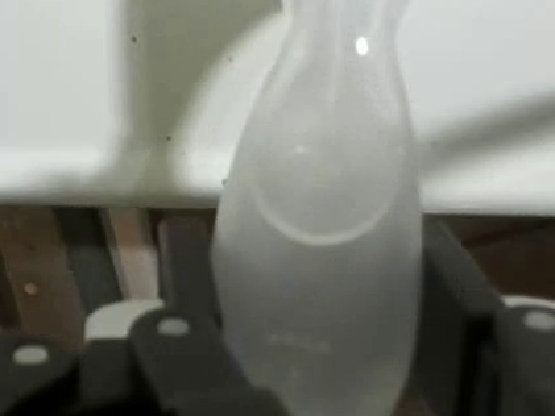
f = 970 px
I need to know: is the spot at (187, 407) nearer the camera than the spot at (165, 25) is? Answer yes or no.
Answer:
yes
What's the camera's distance to the spot at (321, 223)? (Unit: millimetres) No need to be exact.
Answer:
147
Which lies at the greater depth: the spot at (504, 270) or the spot at (48, 30)?
Answer:
spot at (504, 270)
In terms of distance to the camera, which is greater: the spot at (553, 357) or the spot at (444, 367)?
Answer:
spot at (444, 367)
How far would I have to move to get from the spot at (504, 270) to the spot at (553, 357) in a straight line? (Unit: millimetres) No need to be exact.
Answer:
1478
